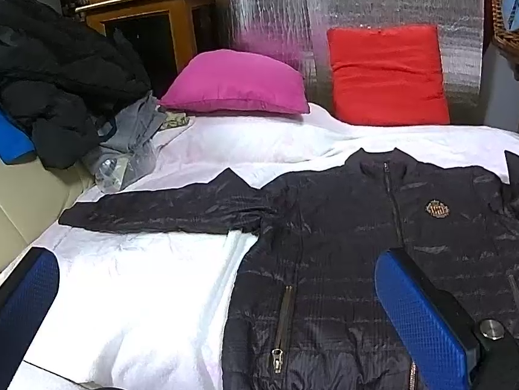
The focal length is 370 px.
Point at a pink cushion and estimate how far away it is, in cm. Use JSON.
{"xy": [236, 84], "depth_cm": 96.6}
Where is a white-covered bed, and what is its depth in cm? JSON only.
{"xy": [133, 290], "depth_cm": 55.1}
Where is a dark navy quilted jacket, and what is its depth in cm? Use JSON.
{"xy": [342, 262], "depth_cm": 51.4}
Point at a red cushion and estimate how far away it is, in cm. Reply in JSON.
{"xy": [387, 75], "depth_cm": 111.5}
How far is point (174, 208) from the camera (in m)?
0.74
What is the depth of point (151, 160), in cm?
97.9
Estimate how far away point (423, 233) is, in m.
0.53
